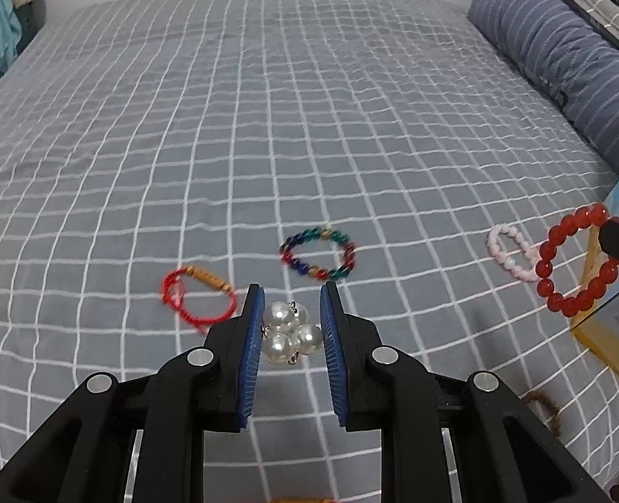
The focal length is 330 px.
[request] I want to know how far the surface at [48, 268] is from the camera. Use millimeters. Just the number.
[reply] 264
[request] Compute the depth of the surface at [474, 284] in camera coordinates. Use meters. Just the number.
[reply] 0.304
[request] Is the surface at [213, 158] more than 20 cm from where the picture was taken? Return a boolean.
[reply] True
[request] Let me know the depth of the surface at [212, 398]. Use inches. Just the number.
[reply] 2.6
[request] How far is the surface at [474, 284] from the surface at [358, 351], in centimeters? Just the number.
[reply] 26.8
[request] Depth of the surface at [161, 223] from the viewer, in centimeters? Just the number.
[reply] 31.6
